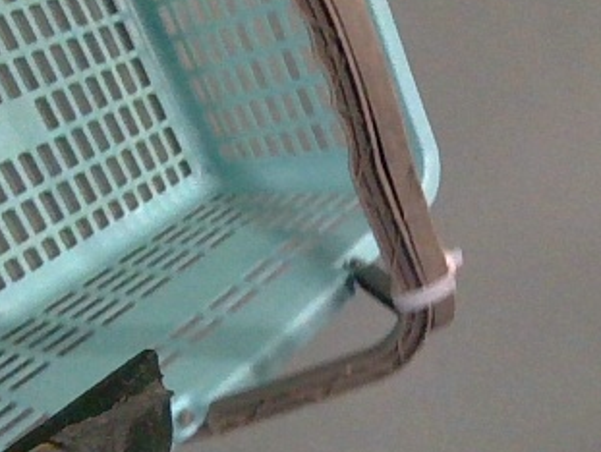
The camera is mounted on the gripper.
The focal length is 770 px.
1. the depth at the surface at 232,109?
Roughly 0.570 meters.
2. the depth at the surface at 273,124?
Roughly 0.555 meters.
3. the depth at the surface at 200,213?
Roughly 0.584 meters.
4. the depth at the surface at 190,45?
Roughly 0.563 meters.
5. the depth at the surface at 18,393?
Roughly 0.420 meters.
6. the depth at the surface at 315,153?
Roughly 0.544 meters.
